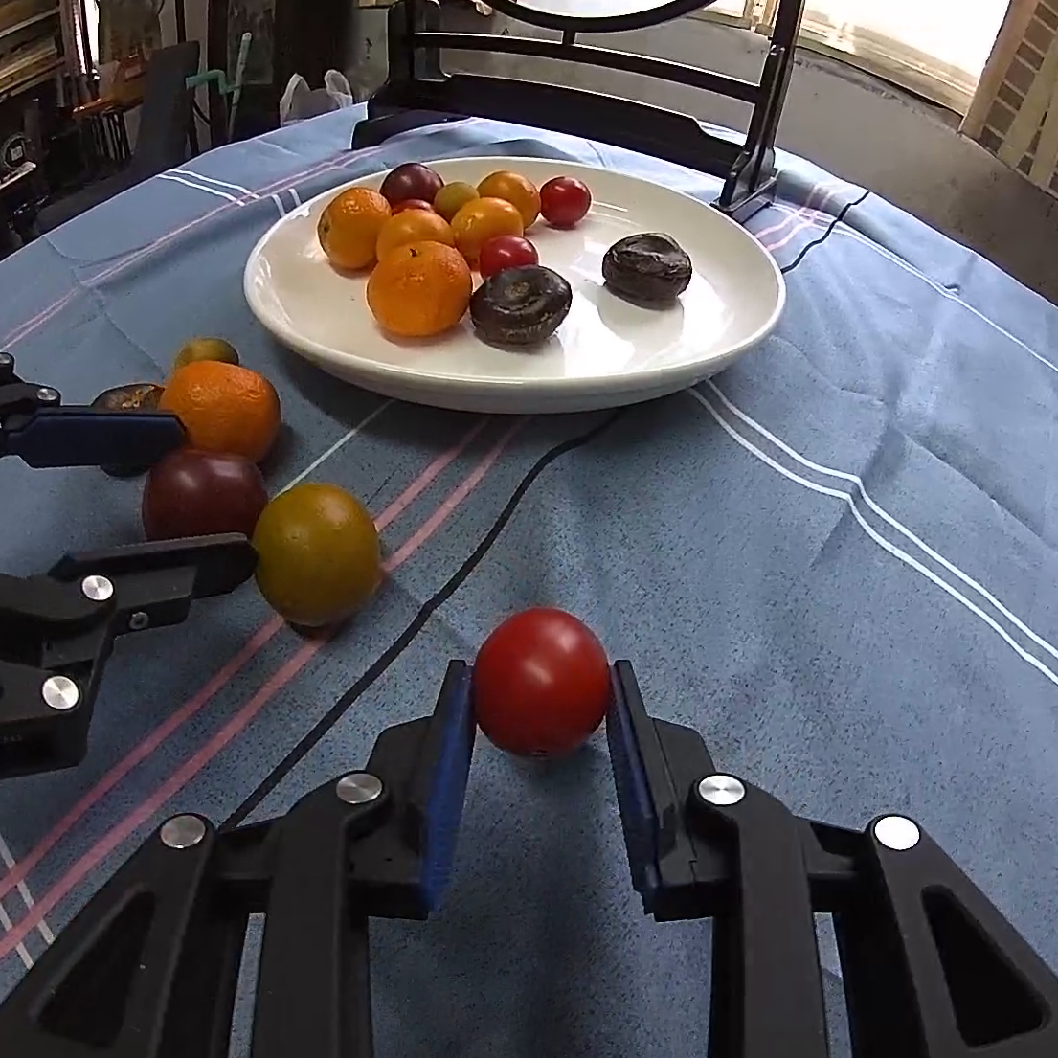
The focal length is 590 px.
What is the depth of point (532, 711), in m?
0.11
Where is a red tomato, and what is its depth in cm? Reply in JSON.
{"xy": [540, 680], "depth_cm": 10.9}
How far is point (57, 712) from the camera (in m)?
0.07
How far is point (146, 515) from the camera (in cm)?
14.9
